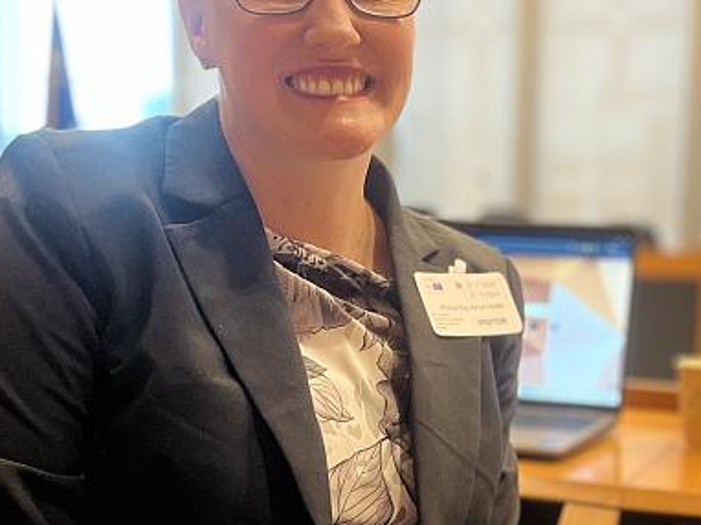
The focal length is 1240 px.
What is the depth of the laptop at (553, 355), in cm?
191.3
